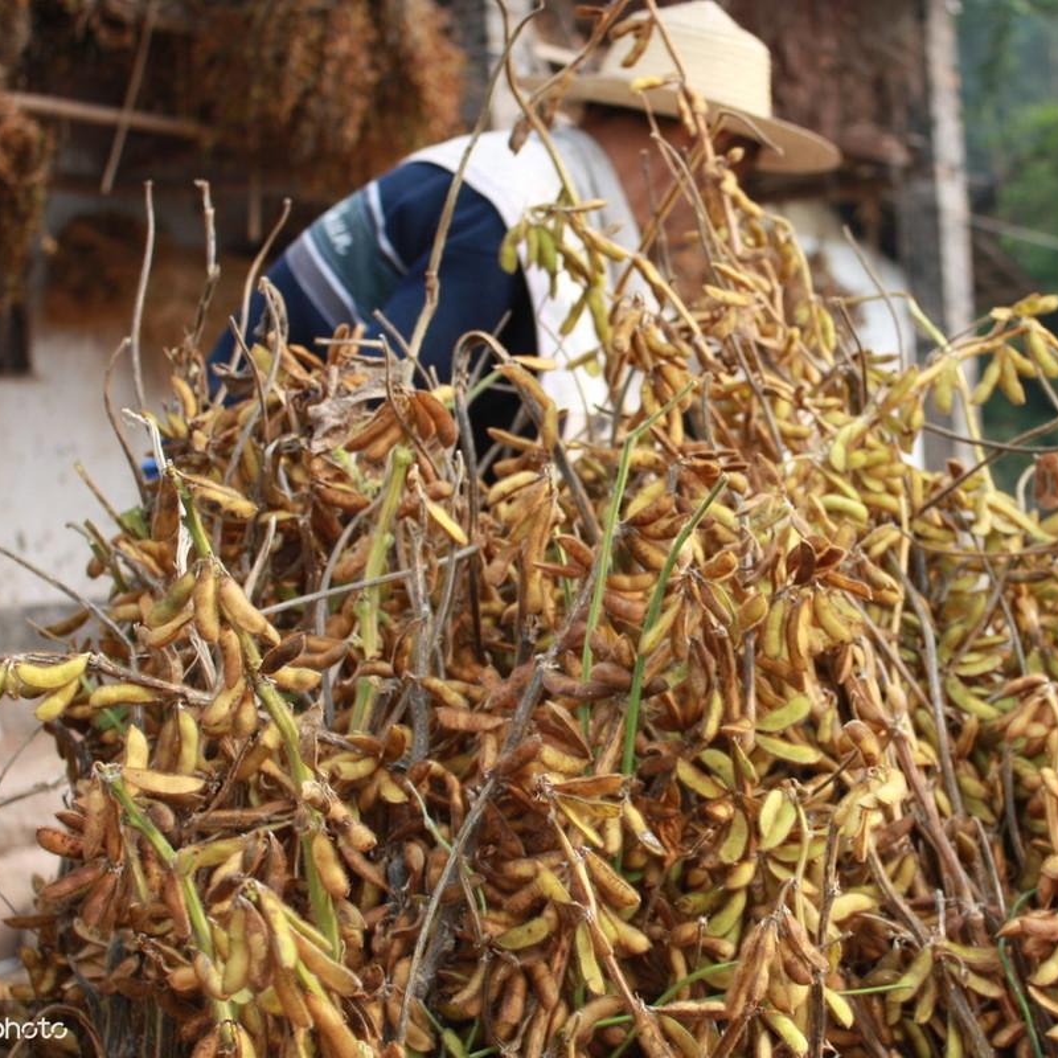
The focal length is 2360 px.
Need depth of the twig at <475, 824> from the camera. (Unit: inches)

71.5 in, roughly.

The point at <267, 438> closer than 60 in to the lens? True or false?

false

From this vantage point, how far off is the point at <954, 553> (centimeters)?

Somewhere near 205.5 cm.

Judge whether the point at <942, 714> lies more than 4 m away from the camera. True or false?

false

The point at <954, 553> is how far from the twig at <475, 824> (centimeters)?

The distance is about 50.3 cm.

